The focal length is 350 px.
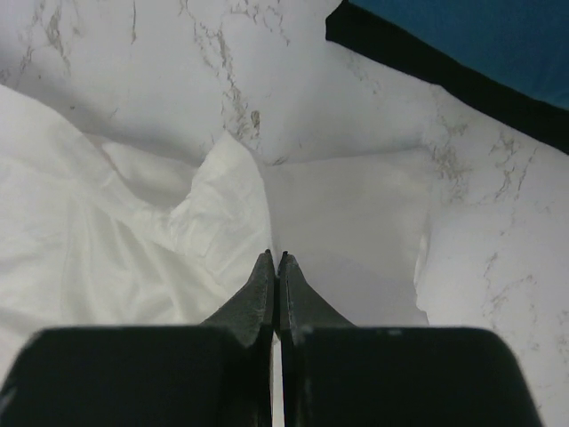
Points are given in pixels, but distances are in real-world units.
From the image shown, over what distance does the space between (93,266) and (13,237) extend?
88mm

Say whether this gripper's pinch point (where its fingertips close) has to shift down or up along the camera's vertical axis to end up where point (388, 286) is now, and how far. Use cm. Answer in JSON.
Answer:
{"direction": "down", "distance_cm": 3.9}

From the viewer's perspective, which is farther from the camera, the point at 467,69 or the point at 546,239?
the point at 546,239

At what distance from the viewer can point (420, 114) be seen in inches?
10.20

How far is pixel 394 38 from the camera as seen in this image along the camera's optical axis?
0.225m

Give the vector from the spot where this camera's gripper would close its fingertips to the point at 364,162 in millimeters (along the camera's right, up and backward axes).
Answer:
(66, 61, -123)

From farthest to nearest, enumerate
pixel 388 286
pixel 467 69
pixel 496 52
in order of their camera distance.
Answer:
pixel 388 286
pixel 467 69
pixel 496 52

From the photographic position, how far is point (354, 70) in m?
0.261

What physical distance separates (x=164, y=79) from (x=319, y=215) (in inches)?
6.69

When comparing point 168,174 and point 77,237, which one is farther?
point 77,237

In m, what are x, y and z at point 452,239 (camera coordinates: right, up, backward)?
(0.134, -0.020, -0.272)

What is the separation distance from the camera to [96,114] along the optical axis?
298mm

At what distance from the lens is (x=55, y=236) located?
0.326 metres

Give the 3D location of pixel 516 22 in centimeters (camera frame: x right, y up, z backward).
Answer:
(12.1, 9.9, -17.8)

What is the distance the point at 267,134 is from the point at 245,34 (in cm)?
7.8

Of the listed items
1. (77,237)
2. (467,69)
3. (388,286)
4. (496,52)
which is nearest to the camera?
(496,52)

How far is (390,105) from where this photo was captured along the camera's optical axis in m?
0.261

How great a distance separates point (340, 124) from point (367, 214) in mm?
76

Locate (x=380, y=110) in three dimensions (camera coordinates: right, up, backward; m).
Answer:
(0.074, 0.079, -0.263)

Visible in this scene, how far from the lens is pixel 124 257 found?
317 mm

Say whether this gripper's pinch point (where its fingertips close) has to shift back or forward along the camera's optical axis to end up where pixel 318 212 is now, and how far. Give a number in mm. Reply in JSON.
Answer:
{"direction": "forward", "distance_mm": 139}

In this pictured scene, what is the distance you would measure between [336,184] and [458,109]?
0.344 ft

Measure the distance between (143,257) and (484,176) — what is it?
29.2cm

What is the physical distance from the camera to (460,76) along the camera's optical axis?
0.223 metres

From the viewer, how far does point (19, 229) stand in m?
0.331

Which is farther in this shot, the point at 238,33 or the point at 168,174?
the point at 168,174

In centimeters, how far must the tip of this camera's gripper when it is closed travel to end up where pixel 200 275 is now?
18.1
